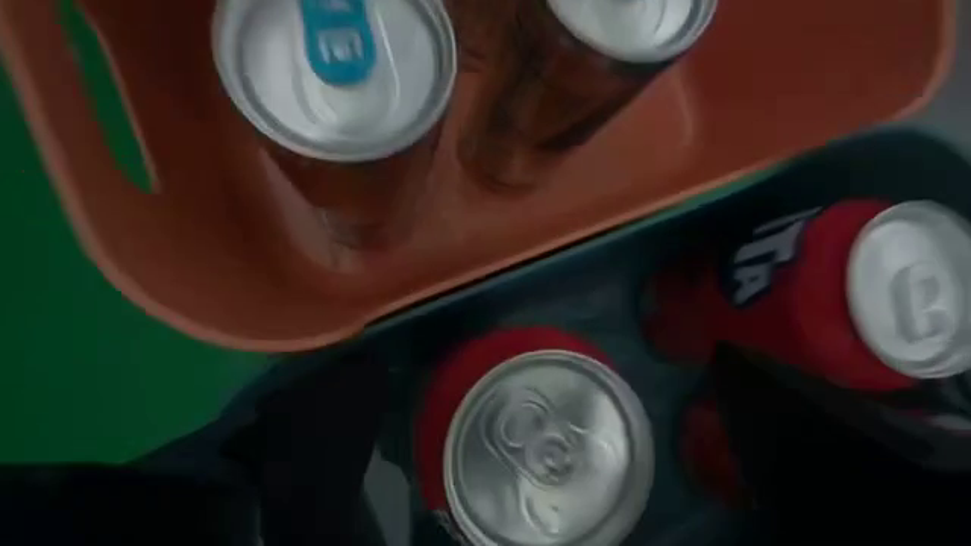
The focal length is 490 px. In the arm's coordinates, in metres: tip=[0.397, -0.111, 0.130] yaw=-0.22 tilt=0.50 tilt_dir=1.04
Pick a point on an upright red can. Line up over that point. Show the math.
Upright red can: pixel (530, 440)
Where the gripper would land: (518, 353)
Gap right in the image ≈ 0.003 m
Gap up in the image ≈ -0.023 m
Image right, in the arm's axes = (cos(yaw), sin(yaw)) = (cos(-0.22), sin(-0.22)) = (0.976, -0.218)
Image up, in the arm's axes = (-sin(yaw), cos(yaw)) = (0.218, 0.976)
Move = gap right · image right + gap up · image up = 0.003 · (0.976, -0.218) + (-0.023) · (0.218, 0.976) = (-0.002, -0.023) m
Target = tip + move = (0.397, -0.111) + (-0.002, -0.023) = (0.395, -0.134) m
Distance to move = √((-0.002)² + (-0.023)²) = 0.023 m
Lined up to begin with (within 0.02 m)? 0.023 ≥ 0.02, so no
